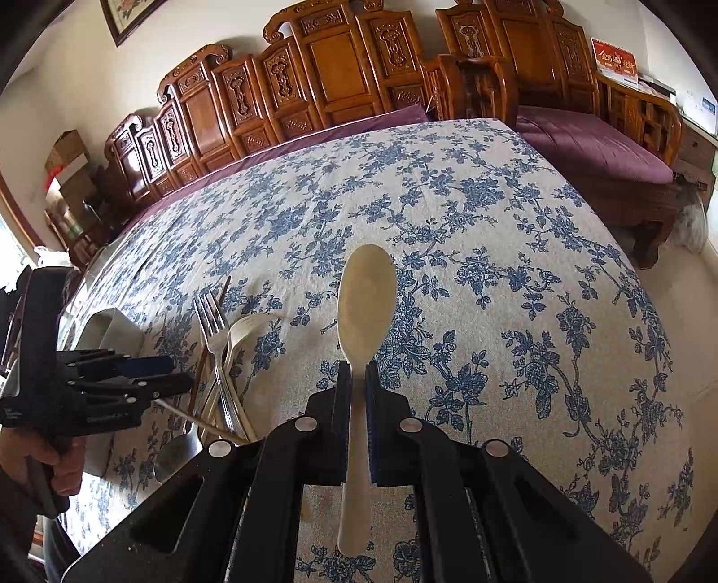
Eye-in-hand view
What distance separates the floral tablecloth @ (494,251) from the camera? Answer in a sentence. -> The range from the camera to the floral tablecloth @ (494,251) is 206 millimeters.
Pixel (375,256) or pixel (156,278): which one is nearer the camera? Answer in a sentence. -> Checking pixel (375,256) against pixel (156,278), the one with less depth is pixel (375,256).
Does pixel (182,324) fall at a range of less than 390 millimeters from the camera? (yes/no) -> yes
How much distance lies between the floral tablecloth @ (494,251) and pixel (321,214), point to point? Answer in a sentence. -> As the crow flies, the floral tablecloth @ (494,251) to pixel (321,214) is 197 millimeters.
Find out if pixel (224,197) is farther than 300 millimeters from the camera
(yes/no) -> yes
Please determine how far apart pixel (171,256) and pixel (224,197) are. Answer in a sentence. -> The 3D distance between pixel (171,256) and pixel (224,197) comes to 162 millimeters.
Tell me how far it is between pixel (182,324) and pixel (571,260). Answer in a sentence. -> From pixel (182,324) to pixel (571,260) it is 386 millimeters.
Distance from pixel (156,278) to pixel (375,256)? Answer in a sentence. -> Measured point to point, pixel (375,256) and pixel (156,278) are 394 millimeters apart.
